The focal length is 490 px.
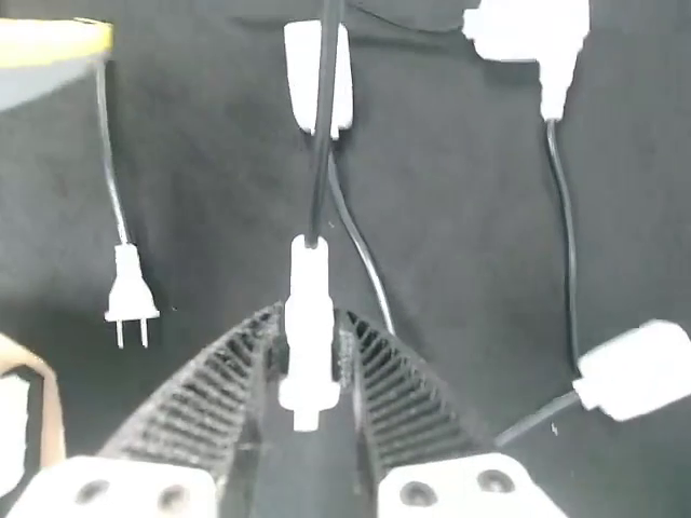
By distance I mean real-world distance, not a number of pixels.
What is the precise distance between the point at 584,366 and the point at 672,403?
0.050 meters

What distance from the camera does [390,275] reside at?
260 millimetres

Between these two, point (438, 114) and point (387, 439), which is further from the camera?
point (438, 114)

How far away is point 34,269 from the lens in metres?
0.266

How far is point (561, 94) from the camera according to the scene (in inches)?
10.14

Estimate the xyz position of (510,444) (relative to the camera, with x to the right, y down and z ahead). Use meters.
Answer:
(0.087, 0.097, 0.250)

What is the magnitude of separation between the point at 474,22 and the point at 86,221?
232mm

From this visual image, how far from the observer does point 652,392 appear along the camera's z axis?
0.754 ft

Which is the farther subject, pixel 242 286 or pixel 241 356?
pixel 242 286

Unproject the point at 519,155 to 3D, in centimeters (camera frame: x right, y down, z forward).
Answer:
(9.6, -5.1, 26.2)

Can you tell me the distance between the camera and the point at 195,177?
26.7 cm

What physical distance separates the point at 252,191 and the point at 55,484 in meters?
0.204

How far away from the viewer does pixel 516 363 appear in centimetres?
25.4

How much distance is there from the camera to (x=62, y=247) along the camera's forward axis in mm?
266

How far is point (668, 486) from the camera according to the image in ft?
0.807

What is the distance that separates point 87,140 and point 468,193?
20.9 cm

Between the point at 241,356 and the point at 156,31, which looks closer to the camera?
the point at 241,356

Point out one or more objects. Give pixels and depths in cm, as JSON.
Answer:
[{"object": "white two-prong plug", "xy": [308, 378], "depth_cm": 12.5}]
